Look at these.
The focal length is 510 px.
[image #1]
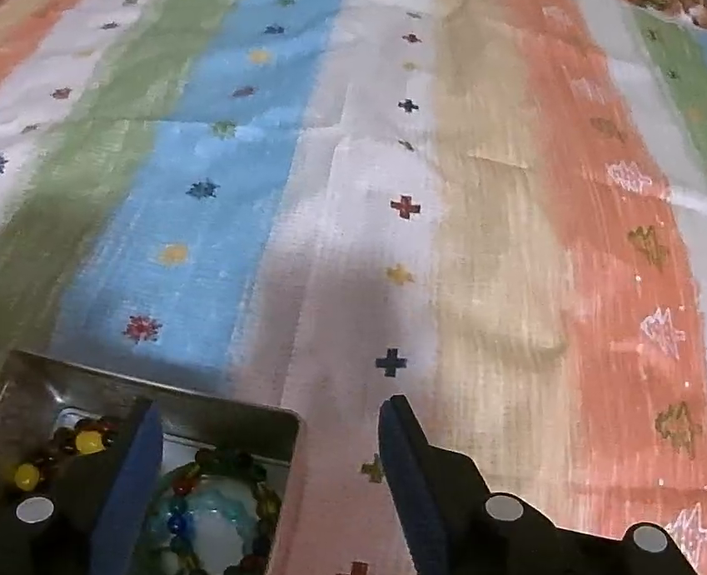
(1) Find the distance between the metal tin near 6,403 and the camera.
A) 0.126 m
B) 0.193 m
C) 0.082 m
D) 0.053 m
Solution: B) 0.193 m
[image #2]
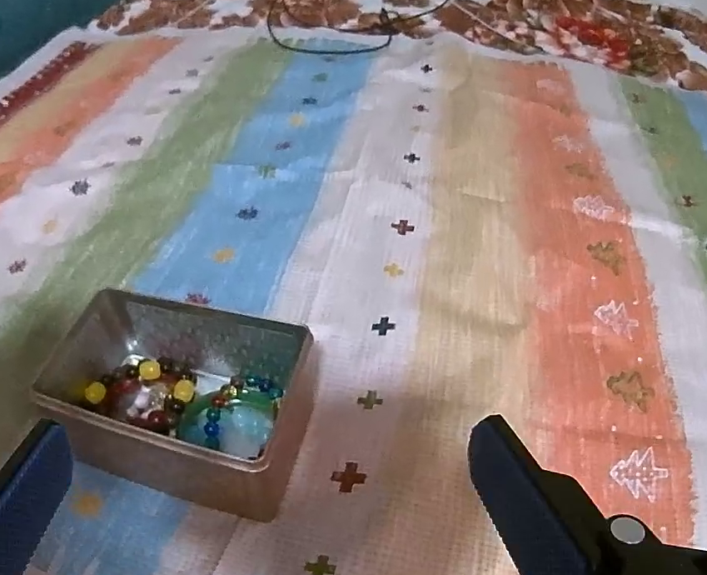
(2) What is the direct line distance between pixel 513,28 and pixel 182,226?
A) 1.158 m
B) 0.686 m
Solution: B) 0.686 m
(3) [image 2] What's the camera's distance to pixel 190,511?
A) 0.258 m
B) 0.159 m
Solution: A) 0.258 m
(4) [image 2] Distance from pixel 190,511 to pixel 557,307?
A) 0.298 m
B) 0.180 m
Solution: A) 0.298 m
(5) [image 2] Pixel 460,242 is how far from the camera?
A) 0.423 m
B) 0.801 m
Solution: A) 0.423 m
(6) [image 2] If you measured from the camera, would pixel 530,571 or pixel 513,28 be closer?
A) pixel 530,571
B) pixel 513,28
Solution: A) pixel 530,571
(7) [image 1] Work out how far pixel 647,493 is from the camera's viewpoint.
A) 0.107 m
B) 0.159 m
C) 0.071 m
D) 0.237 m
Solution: D) 0.237 m
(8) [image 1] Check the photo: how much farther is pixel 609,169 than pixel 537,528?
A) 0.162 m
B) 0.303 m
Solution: B) 0.303 m
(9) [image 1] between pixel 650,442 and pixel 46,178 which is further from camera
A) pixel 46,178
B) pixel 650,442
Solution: A) pixel 46,178
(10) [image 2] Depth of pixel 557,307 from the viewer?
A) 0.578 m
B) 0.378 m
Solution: B) 0.378 m
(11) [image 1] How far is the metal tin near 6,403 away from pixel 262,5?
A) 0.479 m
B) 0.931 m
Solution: A) 0.479 m
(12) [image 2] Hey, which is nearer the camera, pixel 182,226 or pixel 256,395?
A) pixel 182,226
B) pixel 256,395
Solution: B) pixel 256,395
